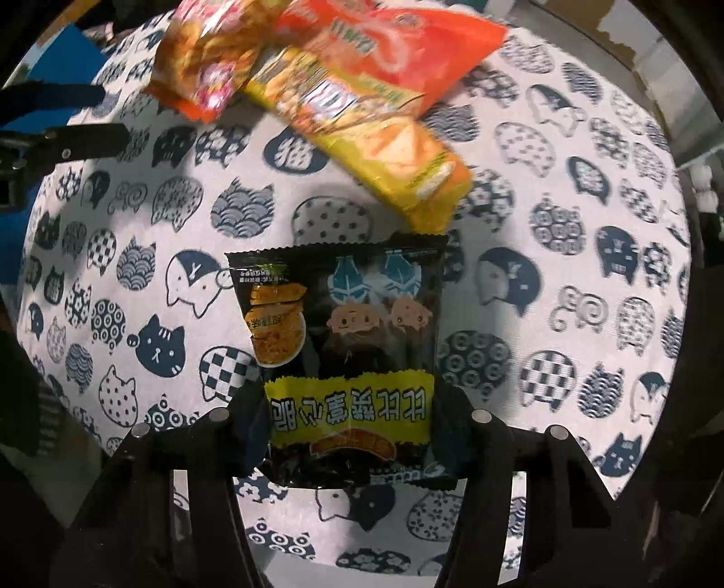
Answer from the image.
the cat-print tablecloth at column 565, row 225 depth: 13 centimeters
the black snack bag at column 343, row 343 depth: 9 centimeters
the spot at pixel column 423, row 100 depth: 12 centimeters
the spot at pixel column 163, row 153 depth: 15 centimeters
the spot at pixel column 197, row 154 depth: 15 centimeters
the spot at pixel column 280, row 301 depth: 10 centimeters
